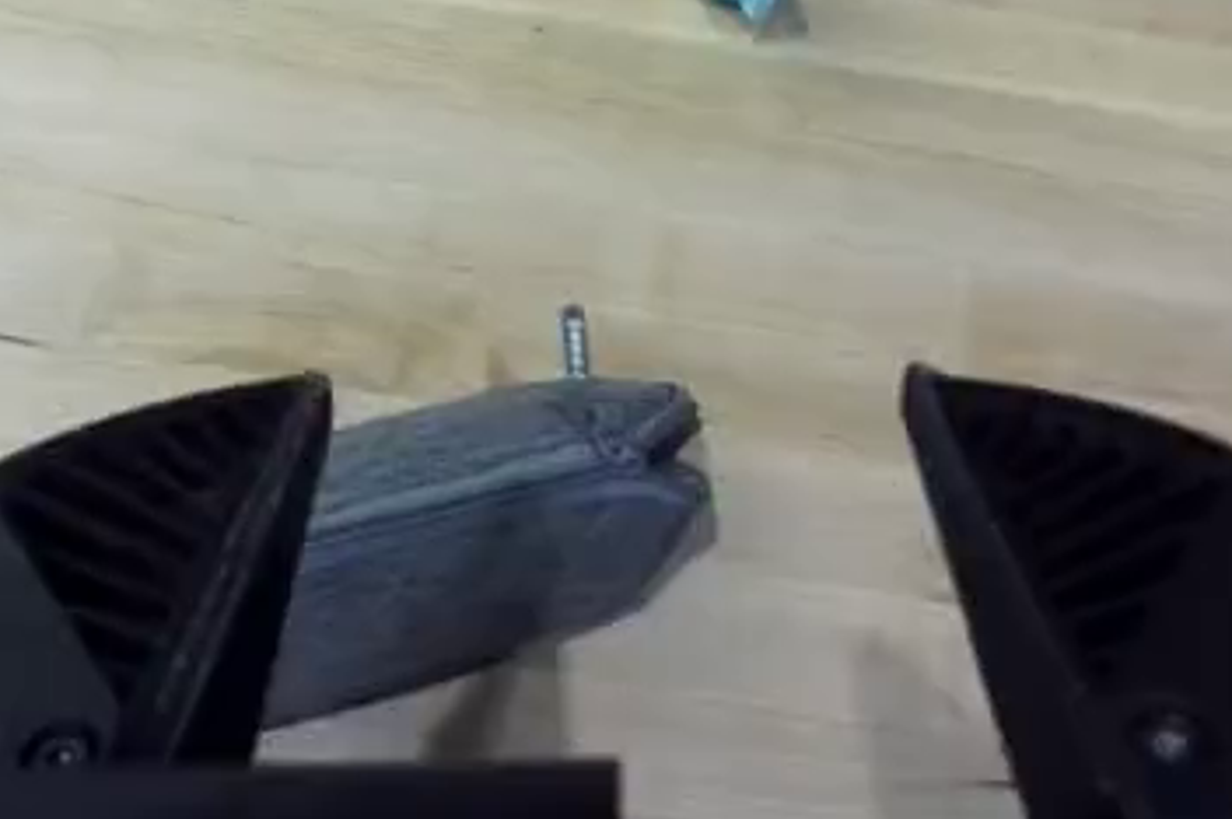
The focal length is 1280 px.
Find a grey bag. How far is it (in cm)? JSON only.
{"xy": [509, 516], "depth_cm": 37.6}
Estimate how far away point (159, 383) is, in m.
0.47
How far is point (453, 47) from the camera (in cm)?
55.2
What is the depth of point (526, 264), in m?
0.51
